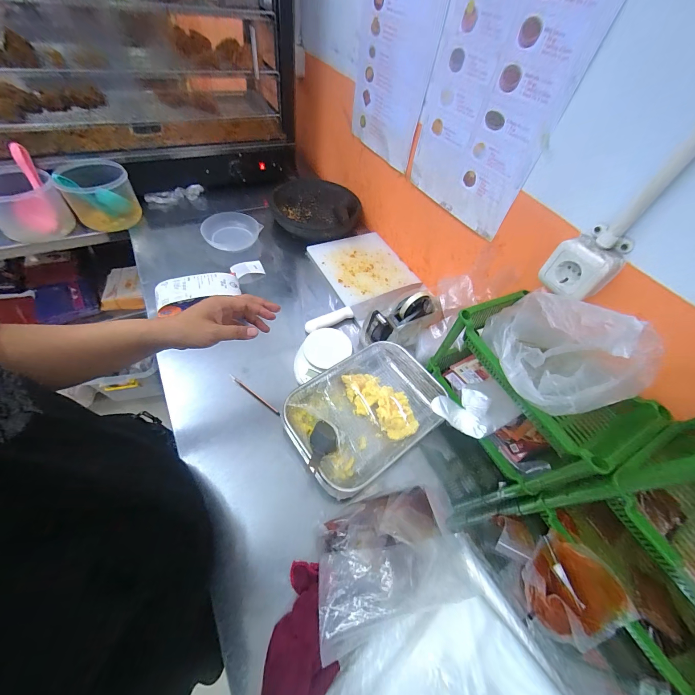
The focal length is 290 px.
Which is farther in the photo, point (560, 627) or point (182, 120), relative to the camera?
point (182, 120)

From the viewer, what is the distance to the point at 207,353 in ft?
2.129

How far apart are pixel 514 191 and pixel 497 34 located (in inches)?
9.59

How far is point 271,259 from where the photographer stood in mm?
852

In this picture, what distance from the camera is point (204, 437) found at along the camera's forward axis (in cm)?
54.5

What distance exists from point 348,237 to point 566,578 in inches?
36.31

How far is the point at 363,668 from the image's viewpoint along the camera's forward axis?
376mm

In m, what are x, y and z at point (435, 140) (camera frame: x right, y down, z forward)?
(0.196, -0.460, 0.651)

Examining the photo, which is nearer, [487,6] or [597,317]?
[597,317]

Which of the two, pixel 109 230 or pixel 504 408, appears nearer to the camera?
pixel 504 408

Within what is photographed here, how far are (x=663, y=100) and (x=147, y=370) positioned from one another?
4.788 feet

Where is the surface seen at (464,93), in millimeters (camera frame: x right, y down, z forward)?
(220, -479, 552)

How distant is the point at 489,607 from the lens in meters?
0.422

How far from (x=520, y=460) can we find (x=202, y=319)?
59.6 centimetres

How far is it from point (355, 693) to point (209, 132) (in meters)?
1.367

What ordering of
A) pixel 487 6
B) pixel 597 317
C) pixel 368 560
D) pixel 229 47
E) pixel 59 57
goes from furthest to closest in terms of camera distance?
1. pixel 229 47
2. pixel 59 57
3. pixel 487 6
4. pixel 368 560
5. pixel 597 317

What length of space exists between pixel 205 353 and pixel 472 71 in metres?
0.758

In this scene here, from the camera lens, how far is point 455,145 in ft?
1.999

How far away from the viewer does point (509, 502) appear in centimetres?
55.8

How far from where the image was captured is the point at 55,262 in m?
1.126

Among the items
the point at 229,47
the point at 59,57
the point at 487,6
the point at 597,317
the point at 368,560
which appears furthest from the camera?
the point at 229,47

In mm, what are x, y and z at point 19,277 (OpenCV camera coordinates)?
(-1212, -259, 1081)

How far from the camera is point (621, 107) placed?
40.7cm
